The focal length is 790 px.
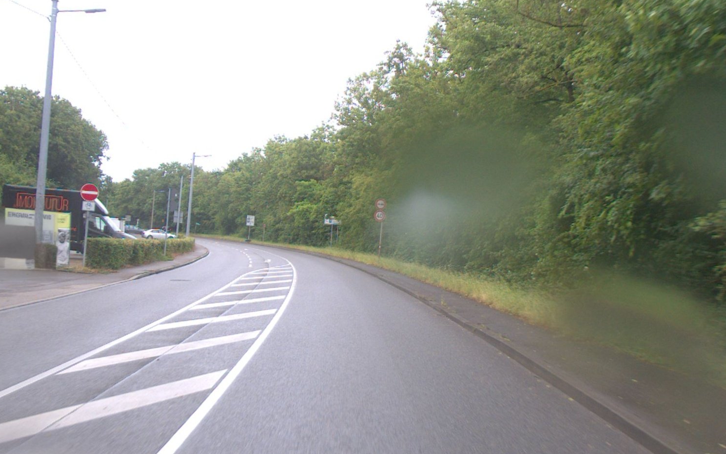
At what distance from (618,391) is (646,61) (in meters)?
4.70

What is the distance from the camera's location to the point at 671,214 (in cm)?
1306

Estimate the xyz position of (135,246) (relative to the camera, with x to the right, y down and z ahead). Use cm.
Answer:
(-978, 82, 3408)

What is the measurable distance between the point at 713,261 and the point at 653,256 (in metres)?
2.42

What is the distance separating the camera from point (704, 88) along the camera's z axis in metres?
9.96

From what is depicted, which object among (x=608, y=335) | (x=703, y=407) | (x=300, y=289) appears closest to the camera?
(x=703, y=407)

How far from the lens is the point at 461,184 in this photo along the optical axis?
3256cm

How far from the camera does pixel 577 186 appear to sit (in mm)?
15286

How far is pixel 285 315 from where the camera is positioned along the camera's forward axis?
16.3m

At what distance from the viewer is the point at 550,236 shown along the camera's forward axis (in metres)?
19.5

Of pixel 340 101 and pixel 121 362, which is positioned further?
pixel 340 101

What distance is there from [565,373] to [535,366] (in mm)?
922

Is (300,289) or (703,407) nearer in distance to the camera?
(703,407)

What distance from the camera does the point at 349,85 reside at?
74.6 m

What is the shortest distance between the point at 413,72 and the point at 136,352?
39707 millimetres

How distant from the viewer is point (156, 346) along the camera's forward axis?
37.3ft

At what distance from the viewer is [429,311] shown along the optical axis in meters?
17.8

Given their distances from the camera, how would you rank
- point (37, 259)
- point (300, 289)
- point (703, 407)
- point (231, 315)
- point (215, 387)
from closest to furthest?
point (703, 407) < point (215, 387) < point (231, 315) < point (300, 289) < point (37, 259)

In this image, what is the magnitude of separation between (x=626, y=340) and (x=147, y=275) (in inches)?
854

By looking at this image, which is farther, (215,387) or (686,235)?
(686,235)

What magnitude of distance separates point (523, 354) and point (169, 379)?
457 cm

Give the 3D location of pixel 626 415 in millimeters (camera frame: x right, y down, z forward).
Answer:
(2248, 1528, 6640)

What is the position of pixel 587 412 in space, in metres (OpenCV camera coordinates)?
(2.06, 1.63, 7.18)
